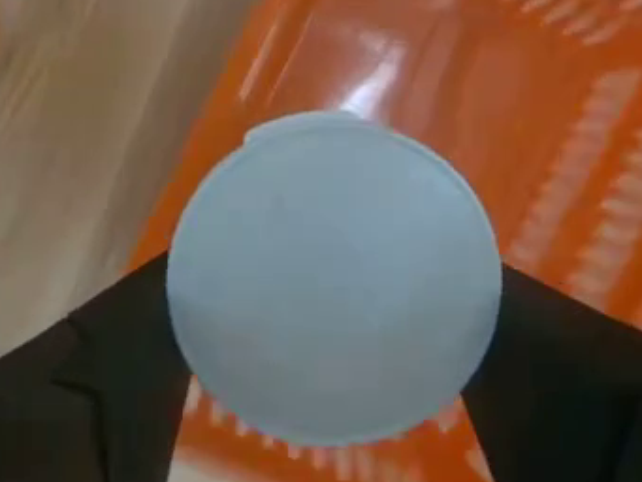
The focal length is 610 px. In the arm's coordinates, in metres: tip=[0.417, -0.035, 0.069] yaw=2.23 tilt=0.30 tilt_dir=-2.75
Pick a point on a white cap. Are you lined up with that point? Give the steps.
White cap: pixel (334, 275)
Going straight down, the gripper lands at: (316, 263)
Gap right in the picture ≈ -0.003 m
Gap up in the picture ≈ 0.005 m
Picture right, in the arm's axes = (cos(yaw), sin(yaw)) = (cos(2.23), sin(2.23)) = (-0.612, 0.790)
Picture up, in the arm's axes = (-sin(yaw), cos(yaw)) = (-0.790, -0.612)
Move = gap right × picture right + gap up × picture up = -0.003 × (-0.612, 0.790) + 0.005 × (-0.790, -0.612) = (-0.002, -0.005) m
Goal = tip + move = (0.417, -0.035) + (-0.002, -0.005) = (0.415, -0.040) m
Distance to move = √((-0.002)² + (-0.005)²) = 0.005 m
Lined up (within 0.02 m)? 0.005 < 0.02, so yes
